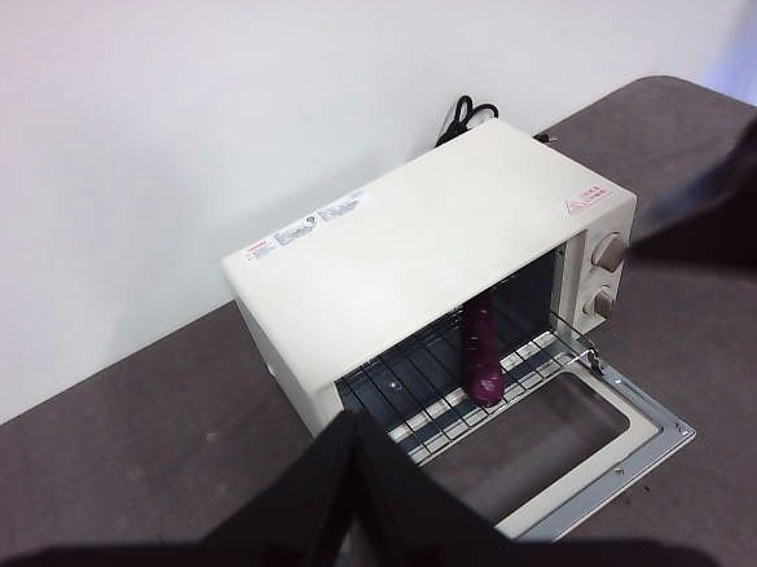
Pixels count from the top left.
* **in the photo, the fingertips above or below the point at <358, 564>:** Above.
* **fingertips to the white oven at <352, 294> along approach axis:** 15 inches.
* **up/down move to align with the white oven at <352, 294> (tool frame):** Down: 4 inches.
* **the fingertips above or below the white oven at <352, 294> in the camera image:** Below.
